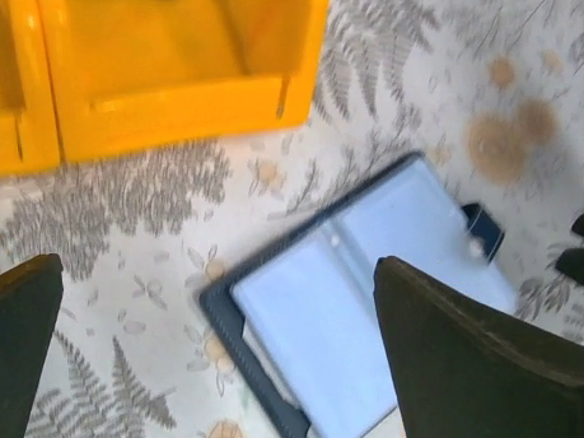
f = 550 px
| range to point (578, 105) | 39.3 centimetres |
| the card holder seen at (347, 321) camera distance | 28.2 centimetres |
| estimated 3D distance, point (578, 105) to the card holder seen at (347, 321) | 23.8 centimetres |
| point (442, 345) range from camera | 11.0 centimetres |
